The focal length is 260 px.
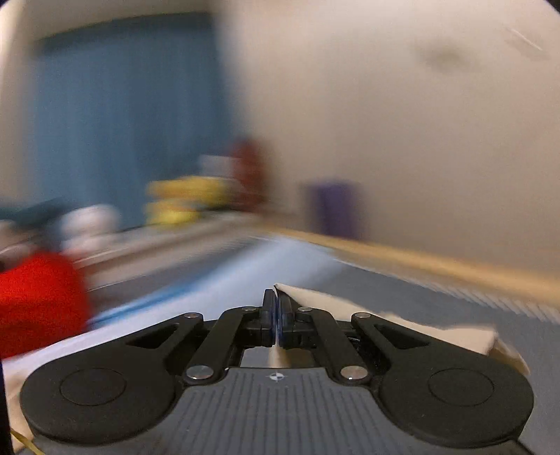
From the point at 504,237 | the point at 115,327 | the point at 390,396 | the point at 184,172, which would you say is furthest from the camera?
the point at 184,172

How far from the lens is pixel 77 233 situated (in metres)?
0.91

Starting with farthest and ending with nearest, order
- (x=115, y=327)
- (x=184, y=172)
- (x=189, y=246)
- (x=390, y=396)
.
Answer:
(x=184, y=172) → (x=189, y=246) → (x=115, y=327) → (x=390, y=396)

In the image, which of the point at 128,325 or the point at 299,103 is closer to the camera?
the point at 128,325

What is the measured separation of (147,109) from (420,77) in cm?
168.4

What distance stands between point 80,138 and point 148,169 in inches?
23.04

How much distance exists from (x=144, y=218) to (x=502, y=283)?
6.062 ft

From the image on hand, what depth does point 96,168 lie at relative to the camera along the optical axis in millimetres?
1396

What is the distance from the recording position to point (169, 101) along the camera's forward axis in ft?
5.22

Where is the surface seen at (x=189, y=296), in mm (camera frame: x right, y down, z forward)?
(-261, 174, 693)

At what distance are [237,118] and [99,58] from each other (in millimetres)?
1257

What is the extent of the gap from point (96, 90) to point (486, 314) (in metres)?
2.28

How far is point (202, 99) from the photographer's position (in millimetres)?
1707

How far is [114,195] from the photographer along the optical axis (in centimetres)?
148.5

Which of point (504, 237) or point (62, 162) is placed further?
point (62, 162)

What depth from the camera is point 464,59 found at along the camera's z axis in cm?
59.8

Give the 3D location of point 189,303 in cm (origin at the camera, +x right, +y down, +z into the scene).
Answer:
(-24.6, 18.3, 65.1)

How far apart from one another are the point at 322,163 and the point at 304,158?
0.359ft

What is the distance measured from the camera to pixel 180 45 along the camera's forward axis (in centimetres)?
154.6

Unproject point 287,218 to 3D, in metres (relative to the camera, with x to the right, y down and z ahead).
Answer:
(0.034, -0.084, 1.368)

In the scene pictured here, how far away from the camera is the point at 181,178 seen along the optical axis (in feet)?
5.66

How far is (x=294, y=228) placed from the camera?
138.7cm

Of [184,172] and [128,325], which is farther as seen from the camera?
[184,172]
